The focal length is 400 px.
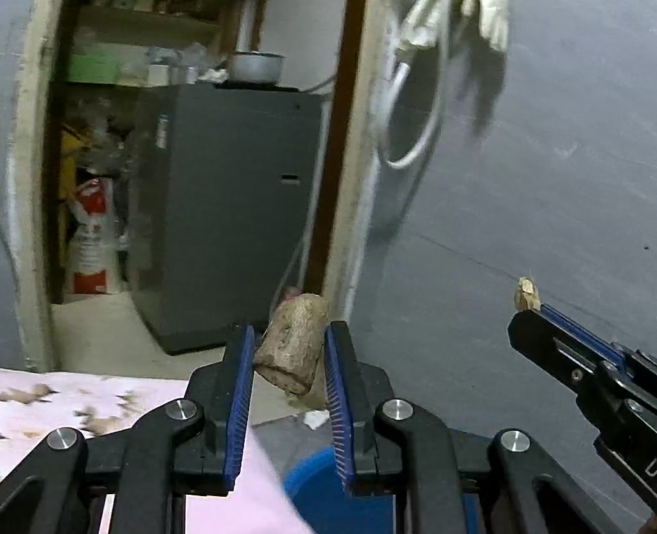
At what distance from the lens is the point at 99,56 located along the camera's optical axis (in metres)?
1.329

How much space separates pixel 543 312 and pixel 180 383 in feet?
1.132

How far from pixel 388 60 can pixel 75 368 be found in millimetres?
1241

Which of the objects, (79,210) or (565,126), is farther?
(79,210)

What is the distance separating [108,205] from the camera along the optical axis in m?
1.398

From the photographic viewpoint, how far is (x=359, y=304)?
1033mm

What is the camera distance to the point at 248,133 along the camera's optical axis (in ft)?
3.558

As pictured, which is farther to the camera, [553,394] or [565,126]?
[553,394]

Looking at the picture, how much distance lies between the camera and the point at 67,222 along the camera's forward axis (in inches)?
52.04

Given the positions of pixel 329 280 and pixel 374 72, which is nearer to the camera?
pixel 374 72

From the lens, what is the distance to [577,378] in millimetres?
123

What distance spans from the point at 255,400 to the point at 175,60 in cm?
164.2

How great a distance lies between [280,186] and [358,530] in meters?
0.989

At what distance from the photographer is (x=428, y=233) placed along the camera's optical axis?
90.7 cm

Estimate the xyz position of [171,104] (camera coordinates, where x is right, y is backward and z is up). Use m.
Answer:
(-0.423, -0.949, 0.442)

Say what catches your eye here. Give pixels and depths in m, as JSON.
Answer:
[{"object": "blue bin", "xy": [315, 492], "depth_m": 0.439}, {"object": "grey fridge", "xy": [232, 200], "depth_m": 1.126}]

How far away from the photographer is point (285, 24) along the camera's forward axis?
141.5 cm

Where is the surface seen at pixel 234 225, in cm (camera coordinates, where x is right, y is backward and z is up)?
(-28.2, -116.4, 12.3)
